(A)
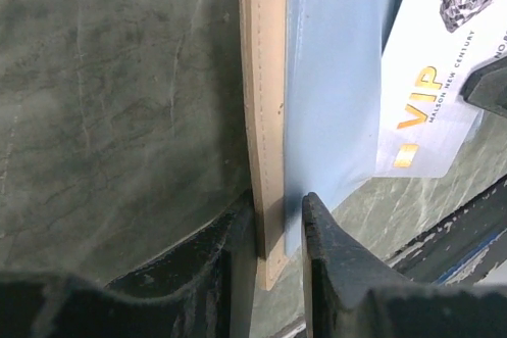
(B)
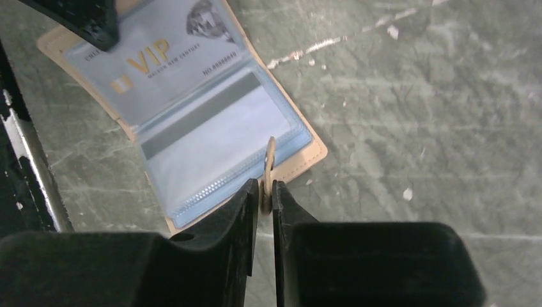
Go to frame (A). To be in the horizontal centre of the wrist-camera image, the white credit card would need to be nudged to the left.
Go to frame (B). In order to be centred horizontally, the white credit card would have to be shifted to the right.
